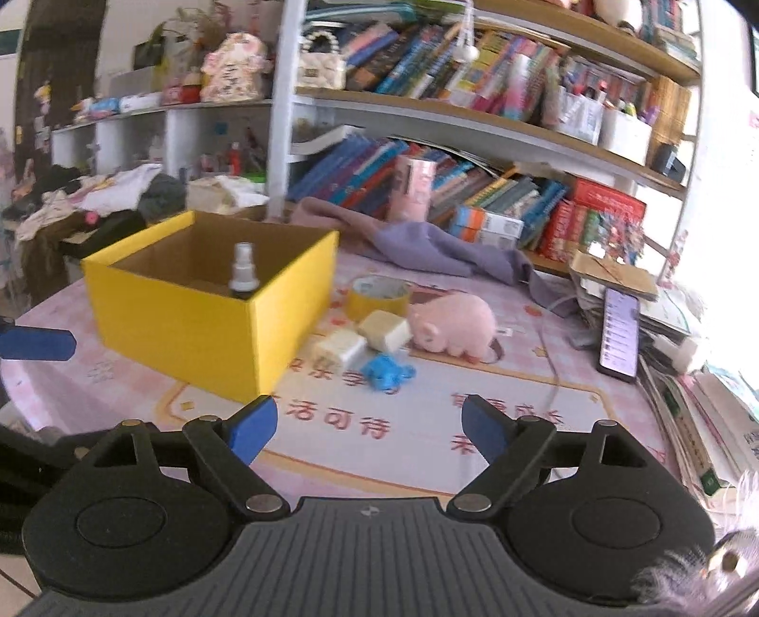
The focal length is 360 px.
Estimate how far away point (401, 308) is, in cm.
47.3
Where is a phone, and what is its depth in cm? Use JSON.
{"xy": [617, 359], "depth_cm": 43.7}
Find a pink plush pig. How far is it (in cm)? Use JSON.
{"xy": [457, 324], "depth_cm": 40.4}
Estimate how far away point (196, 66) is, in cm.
70.8
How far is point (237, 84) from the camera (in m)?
0.644
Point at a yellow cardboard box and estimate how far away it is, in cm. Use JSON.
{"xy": [164, 307], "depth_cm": 28.6}
